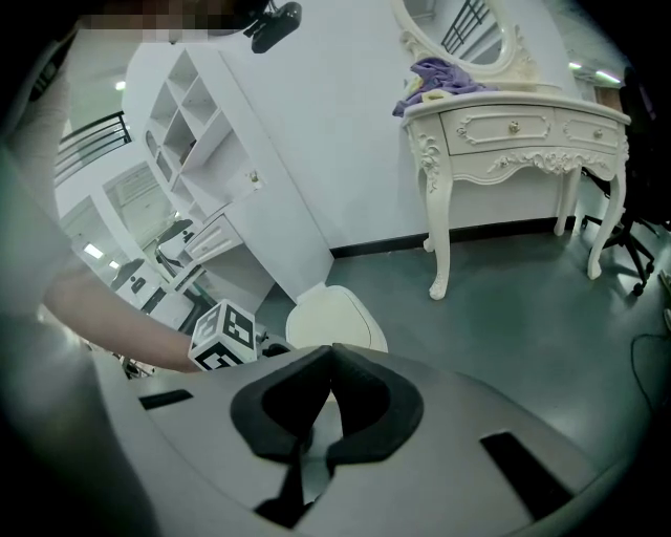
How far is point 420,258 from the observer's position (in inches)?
36.94

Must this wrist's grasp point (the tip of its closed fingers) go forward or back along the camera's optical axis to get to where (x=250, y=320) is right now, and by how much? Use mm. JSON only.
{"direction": "forward", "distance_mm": 106}

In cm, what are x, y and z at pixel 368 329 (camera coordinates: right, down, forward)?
(7.5, 13.8, 32.0)

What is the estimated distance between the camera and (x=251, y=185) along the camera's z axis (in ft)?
3.527

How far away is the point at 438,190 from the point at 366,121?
57.1 centimetres

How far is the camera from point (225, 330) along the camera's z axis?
0.153m

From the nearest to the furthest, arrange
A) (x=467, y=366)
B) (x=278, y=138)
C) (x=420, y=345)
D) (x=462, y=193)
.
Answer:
1. (x=467, y=366)
2. (x=420, y=345)
3. (x=462, y=193)
4. (x=278, y=138)

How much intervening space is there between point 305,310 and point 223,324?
311mm

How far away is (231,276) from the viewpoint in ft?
3.624

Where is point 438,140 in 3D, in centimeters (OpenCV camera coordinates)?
(28.8, -34.3, 31.7)

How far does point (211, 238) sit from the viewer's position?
0.660 metres

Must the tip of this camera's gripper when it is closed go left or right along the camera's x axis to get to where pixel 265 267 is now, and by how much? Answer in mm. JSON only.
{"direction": "left", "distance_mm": 316}

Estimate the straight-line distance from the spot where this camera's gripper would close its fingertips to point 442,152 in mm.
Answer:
536

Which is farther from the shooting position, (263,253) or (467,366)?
(263,253)

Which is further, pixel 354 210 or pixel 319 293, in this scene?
pixel 354 210

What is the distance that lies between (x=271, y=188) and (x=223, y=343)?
0.879 m

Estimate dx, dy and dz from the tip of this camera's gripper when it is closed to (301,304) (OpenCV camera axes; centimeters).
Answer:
(-9.3, 6.9, 37.2)

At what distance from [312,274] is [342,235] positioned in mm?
374

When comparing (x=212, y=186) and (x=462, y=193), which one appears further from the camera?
(x=212, y=186)

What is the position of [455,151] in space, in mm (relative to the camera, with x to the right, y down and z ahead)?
(337, -314, 315)

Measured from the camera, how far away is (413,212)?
2.907 ft

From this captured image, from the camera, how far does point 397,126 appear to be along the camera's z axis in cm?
60.1

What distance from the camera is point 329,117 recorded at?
661 millimetres

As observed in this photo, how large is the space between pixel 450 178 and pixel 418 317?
58.8 centimetres

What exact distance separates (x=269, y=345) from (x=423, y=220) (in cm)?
102.7

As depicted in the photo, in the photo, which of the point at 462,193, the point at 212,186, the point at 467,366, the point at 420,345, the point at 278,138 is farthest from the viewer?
the point at 212,186

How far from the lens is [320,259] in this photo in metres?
1.173
